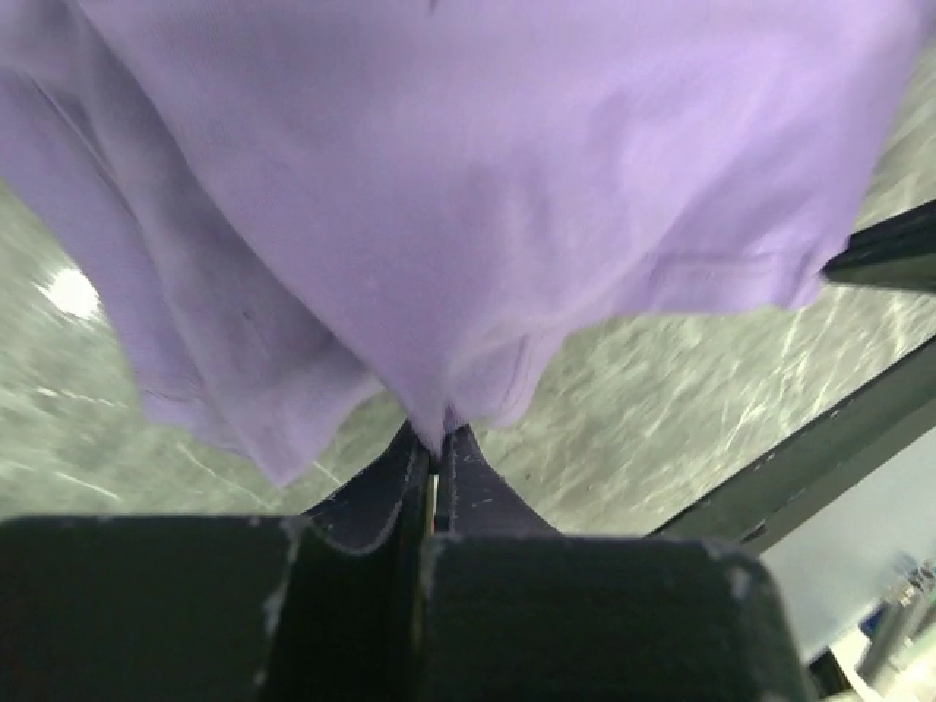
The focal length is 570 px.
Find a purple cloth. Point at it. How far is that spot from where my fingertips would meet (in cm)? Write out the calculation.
Where the fingertips would meet: at (443, 422), depth ≈ 14.9 cm
Purple cloth: at (319, 204), depth ≈ 13.9 cm
Forward = object depth − fingertip depth = 13.9 − 14.9 = -1.0 cm
Right of the fingertips ≈ -3.0 cm
Down from the fingertips ≈ -5.4 cm
Straight-line distance = √(forward² + right² + down²) = √((-1.0)² + (-3.0)² + (-5.4)²) = 6.3 cm
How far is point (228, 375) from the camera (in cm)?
15.3
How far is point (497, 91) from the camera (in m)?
0.144
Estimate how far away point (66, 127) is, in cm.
11.8
